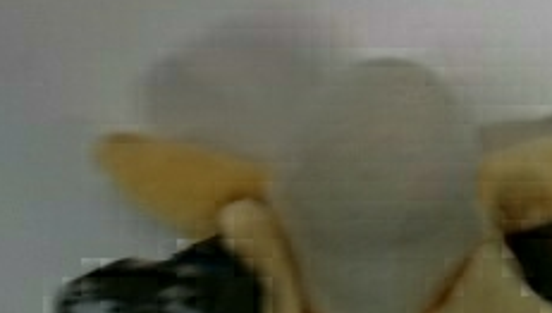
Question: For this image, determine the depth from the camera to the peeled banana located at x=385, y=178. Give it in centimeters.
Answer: It's 15.5 cm away.

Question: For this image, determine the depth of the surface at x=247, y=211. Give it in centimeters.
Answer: It's 14.9 cm away.

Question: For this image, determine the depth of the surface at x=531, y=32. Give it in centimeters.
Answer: It's 16.3 cm away.

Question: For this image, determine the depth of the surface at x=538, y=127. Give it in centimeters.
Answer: It's 16.4 cm away.

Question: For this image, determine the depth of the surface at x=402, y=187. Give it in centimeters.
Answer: It's 15.4 cm away.

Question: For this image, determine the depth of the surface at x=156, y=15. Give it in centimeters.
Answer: It's 16.3 cm away.

